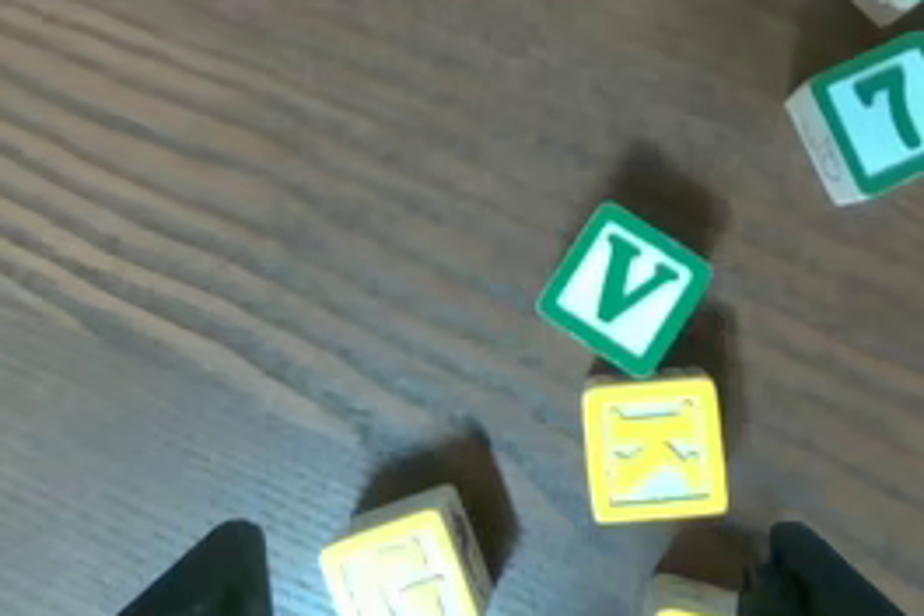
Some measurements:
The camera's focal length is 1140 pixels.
(1) If you stood behind the lens, would the yellow-edged block at (x=407, y=575) be on your right compared to the yellow block at (x=649, y=418)?
Solution: No.
(2) Would sliding the yellow-edged block at (x=407, y=575) a little leftward in the image bring it nearer to the yellow block at (x=649, y=418)?
Solution: No.
(3) If the image were displayed upside down on a monitor, which of the yellow-edged block at (x=407, y=575) or the yellow block at (x=649, y=418) would a viewer see further up the screen?
Solution: The yellow-edged block.
